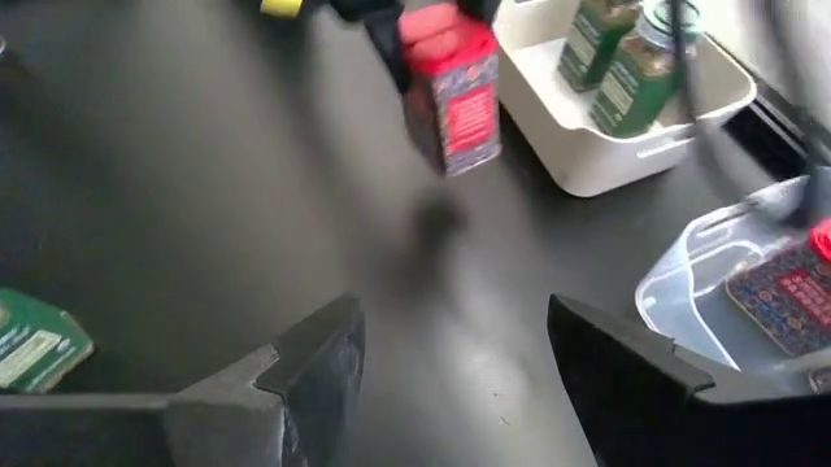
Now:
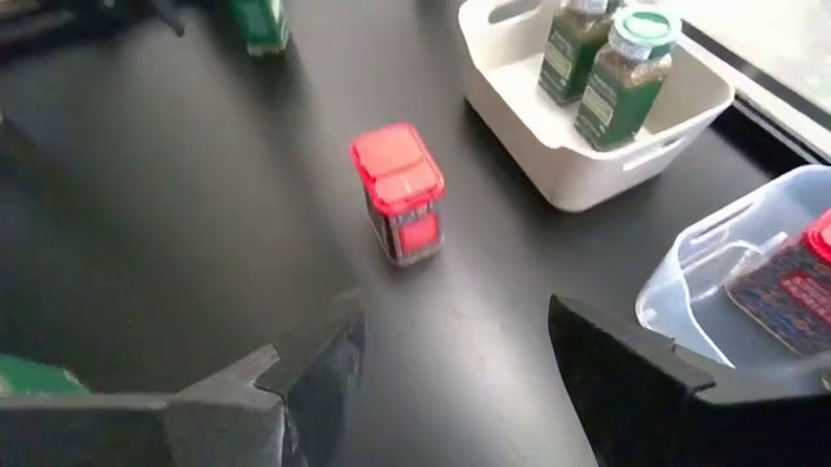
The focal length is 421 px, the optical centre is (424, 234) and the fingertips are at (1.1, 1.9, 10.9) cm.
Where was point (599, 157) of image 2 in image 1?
[616, 142]
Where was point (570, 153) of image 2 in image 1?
[588, 136]
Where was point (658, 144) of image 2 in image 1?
[673, 137]
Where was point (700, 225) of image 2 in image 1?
[709, 217]
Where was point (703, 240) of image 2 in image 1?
[708, 234]
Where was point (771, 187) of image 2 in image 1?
[780, 186]
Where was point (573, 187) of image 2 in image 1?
[585, 171]
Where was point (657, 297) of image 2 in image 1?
[660, 287]
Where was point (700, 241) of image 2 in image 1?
[706, 235]
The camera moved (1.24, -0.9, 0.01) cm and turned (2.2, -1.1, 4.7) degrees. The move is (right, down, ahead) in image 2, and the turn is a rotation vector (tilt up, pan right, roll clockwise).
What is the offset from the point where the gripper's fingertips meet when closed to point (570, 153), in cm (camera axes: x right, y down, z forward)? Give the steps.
In image 1: (588, 136)
Lens distortion: small
With the camera's turn undone = (588, 136) rotated by (-2.2, 1.1, -4.7) degrees = (588, 139)
Shift in x = 588 - 570 = 18 px
Pixels from centre = 588 - 424 = 164 px
Depth = (focal length * move right - pixels from centre * move ahead) / shift = (421 * 1.24 - 164 * 0.01) / 18 = (522.04 - 1.64) / 18 = 520.4 / 18 = 28.9 cm
Right of the camera = (x - centre x) * depth / focal length = (570 - 424) * 28.9 / 421 = 10.0 cm
Down from the camera = (y - centre y) * depth / focal length = (153 - 234) * 28.9 / 421 = -5.6 cm
Offset = (right, down, depth) - fingertips = (10.0, -5.6, 28.9) - (1.1, 1.9, 10.9) = (8.9, -7.5, 18.0) cm
Would closing now pinch that exact spot? no
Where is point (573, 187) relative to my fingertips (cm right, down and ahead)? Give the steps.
In image 1: (585, 171)
Lens distortion: small, but the point shifts too little to triangulate reliably
Estimated depth ~ 31.9 cm
Right of the camera = (x - centre x) * depth / focal length = (573 - 424) * 31.9 / 421 = 11.3 cm
Down from the camera = (y - centre y) * depth / focal length = (187 - 234) * 31.9 / 421 = -3.6 cm
Offset = (right, down, depth) - fingertips = (11.3, -3.6, 31.9) - (1.1, 1.9, 10.9) = (10.2, -5.5, 21.0) cm
Would closing now pinch that exact spot? no
